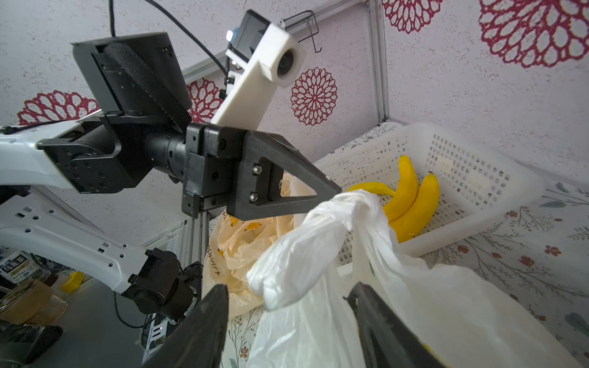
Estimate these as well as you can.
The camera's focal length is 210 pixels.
Which is closer to the robot gripper's fingertips: the yellowish plastic bag near x=240, y=240, or the white basket near x=485, y=185?
the yellowish plastic bag
Which sideways direction is toward the banana near x=403, y=198 for the gripper, left or right?
right
Determine whether a 100 mm forward translation of the gripper moves the fingertips beyond the point level with the banana near x=403, y=198.
no
